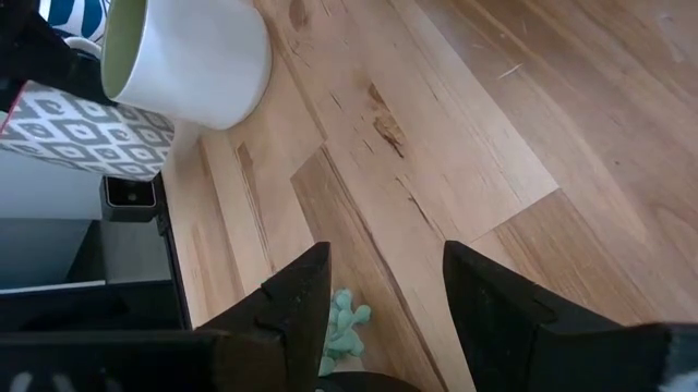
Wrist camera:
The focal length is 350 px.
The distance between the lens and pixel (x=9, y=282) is 3248 millimeters.
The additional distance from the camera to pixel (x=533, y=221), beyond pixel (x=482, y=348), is 63 millimeters.
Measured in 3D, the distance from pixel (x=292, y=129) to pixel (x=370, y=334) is 145 millimeters.
